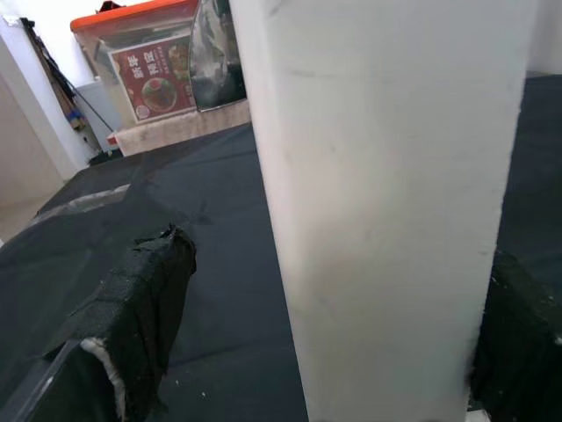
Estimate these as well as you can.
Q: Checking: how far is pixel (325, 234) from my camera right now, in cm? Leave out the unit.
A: 6.2
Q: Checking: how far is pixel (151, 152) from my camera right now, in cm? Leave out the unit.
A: 69.7
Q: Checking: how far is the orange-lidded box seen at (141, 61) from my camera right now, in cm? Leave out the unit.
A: 92.2
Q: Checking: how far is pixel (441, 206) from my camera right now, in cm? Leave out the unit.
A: 5.8
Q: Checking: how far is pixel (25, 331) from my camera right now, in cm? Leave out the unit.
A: 28.8
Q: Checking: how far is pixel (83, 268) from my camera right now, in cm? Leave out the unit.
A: 35.6
